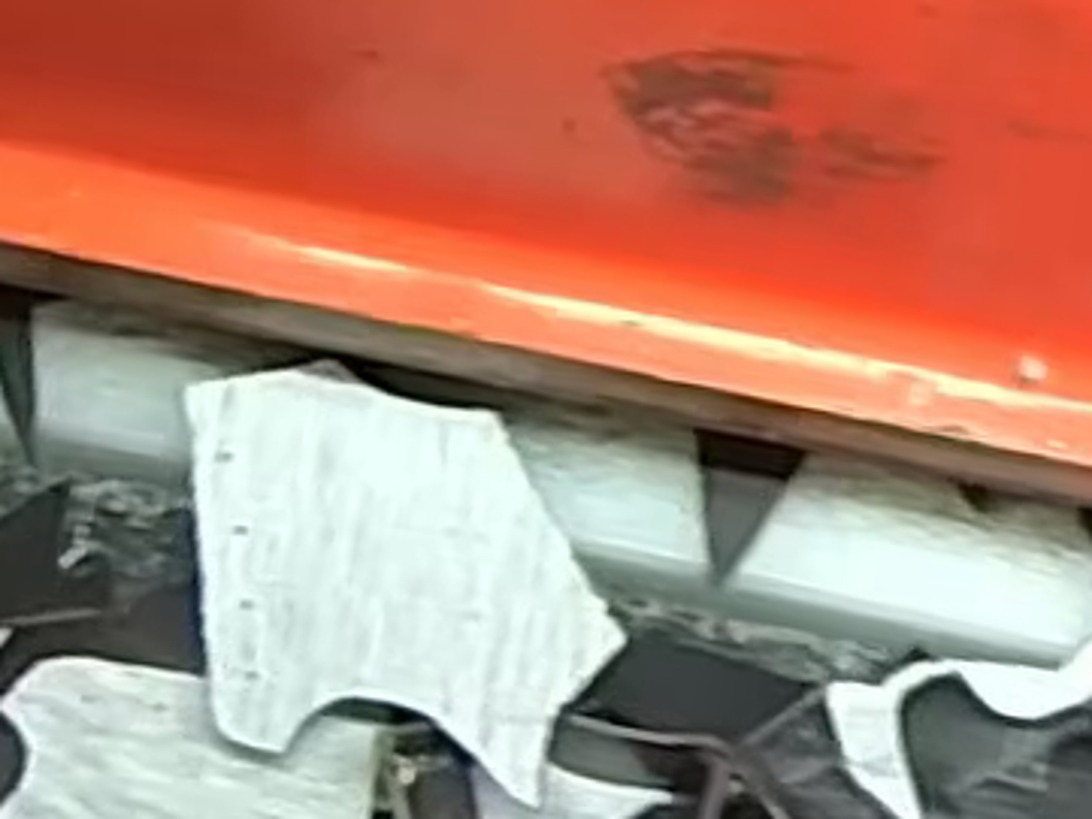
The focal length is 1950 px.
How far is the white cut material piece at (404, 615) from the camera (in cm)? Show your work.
Opposite edges: (283, 368), (283, 752)
Actual span ≈ 10.1 cm
Apparent span = 752 - 368 = 384 px
Distance = focal length × actual span / apparent span = 1950 × 10.1 / 384 = 51.3 cm
